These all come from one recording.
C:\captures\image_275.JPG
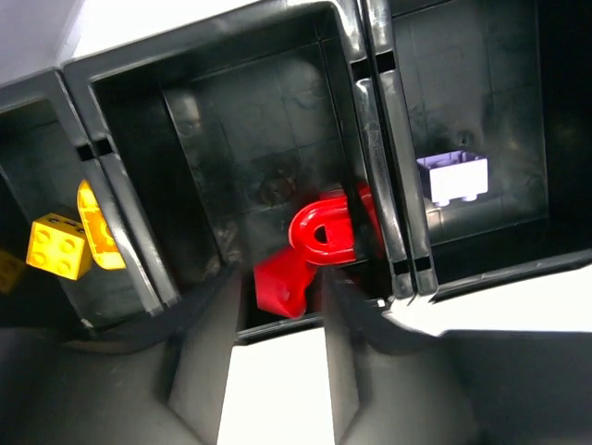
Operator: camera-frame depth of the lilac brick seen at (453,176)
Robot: 0.199 m.
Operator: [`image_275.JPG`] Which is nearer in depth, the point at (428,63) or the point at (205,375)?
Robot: The point at (205,375).
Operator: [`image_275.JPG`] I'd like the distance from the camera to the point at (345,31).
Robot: 0.137 m.
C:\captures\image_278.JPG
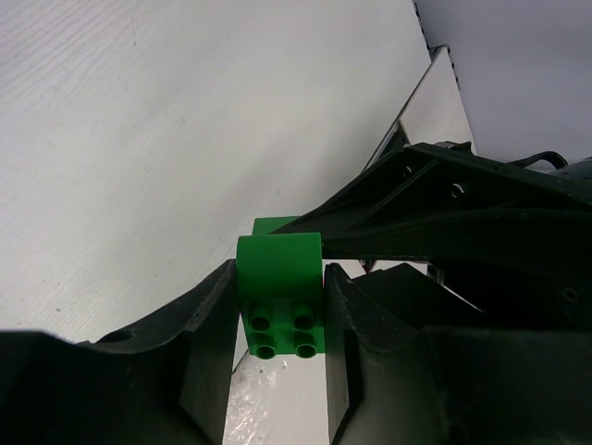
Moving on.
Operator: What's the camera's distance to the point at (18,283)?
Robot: 0.252 m.
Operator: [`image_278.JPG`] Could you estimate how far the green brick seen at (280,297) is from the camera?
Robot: 0.131 m.
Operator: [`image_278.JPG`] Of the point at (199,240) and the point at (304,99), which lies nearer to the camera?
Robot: The point at (199,240).
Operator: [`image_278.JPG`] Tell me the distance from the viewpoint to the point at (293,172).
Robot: 0.415 m.
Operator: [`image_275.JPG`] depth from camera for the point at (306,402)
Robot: 0.291 m.
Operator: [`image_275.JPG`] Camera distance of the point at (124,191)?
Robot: 0.158 m.
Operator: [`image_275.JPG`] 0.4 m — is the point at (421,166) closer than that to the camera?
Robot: Yes.
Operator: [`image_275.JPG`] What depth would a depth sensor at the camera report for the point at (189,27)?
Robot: 0.136 m.
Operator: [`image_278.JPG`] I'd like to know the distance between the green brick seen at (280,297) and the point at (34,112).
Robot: 0.230 m.
